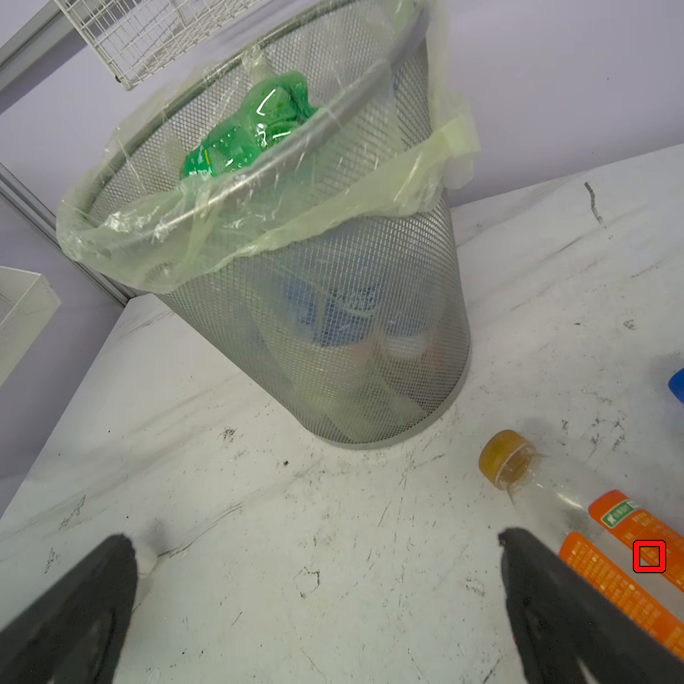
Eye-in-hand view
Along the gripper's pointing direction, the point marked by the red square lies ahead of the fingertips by 6.7 cm.
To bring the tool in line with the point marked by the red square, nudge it right.
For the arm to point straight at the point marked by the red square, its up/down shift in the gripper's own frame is 10.3 cm down.
